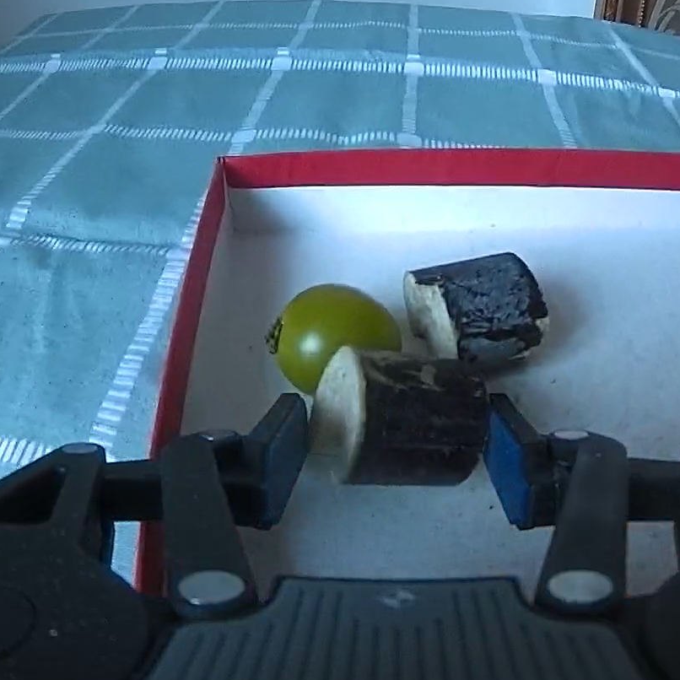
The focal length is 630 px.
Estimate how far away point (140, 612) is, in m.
0.053
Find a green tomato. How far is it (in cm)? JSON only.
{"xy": [323, 319], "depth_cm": 16.4}
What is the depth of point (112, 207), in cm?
25.9
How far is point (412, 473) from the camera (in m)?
0.133
